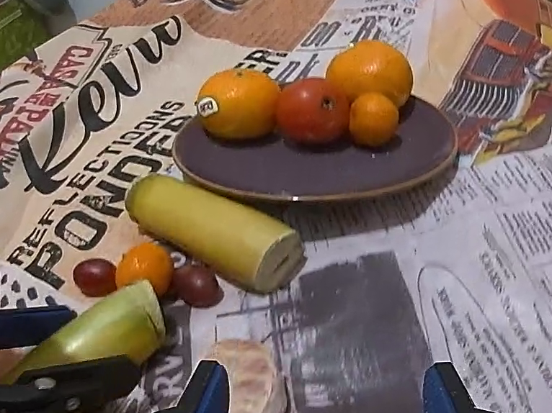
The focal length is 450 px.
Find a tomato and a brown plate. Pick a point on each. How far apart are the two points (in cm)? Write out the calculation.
Tomato: pixel (313, 111), depth ≈ 28.2 cm
Brown plate: pixel (265, 170), depth ≈ 29.3 cm
Difference across the image ≈ 4.9 cm
Depth difference = 29.3 - 28.2 = 1.1 cm
Straight-line distance = sqrt(difference across the image^2 + depth difference^2) = sqrt(4.9^2 + 1.1^2) = 5.0 cm
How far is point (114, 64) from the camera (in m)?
0.39
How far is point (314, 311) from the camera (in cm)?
22.3
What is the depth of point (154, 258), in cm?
22.0
